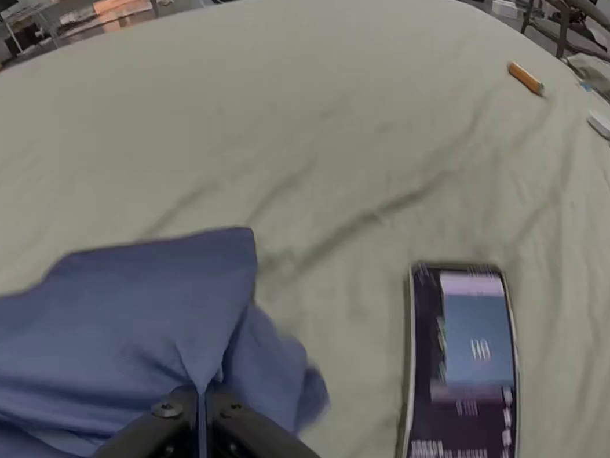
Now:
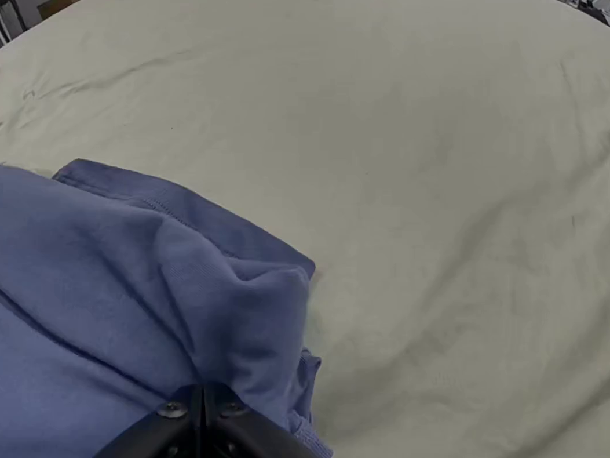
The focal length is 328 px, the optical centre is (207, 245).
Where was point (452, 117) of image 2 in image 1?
[61, 216]
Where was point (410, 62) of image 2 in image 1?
[69, 170]
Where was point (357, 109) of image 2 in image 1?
[15, 230]
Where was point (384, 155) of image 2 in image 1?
[12, 260]
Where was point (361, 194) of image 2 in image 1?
out of view
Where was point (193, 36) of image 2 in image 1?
out of view
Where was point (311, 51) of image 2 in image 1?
[21, 180]
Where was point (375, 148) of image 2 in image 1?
[10, 256]
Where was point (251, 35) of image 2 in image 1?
[2, 169]
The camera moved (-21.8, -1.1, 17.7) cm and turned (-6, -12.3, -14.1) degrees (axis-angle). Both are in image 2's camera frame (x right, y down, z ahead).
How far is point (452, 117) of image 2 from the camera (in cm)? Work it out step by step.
In image 1: (61, 216)
Lens distortion: too large to triangulate
Depth by eye ≈ 15.8 cm
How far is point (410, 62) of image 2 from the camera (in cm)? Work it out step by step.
In image 1: (69, 170)
Lens distortion: too large to triangulate
Depth by eye ≈ 20.4 cm
